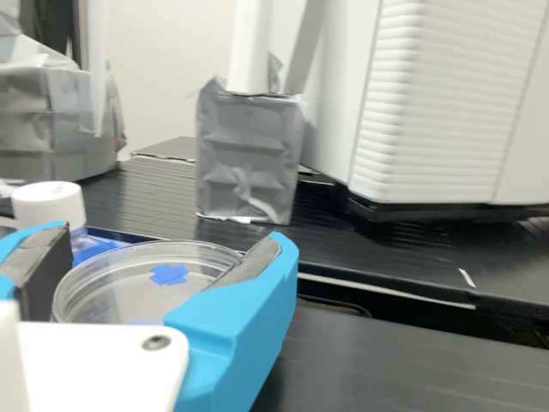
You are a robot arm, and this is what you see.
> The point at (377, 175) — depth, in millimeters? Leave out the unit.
301
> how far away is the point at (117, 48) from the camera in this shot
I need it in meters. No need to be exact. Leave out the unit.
1.06
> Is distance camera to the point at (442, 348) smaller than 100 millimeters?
No
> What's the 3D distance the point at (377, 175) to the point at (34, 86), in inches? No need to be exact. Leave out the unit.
13
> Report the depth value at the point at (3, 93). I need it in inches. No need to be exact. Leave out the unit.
14
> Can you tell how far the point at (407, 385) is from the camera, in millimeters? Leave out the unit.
156
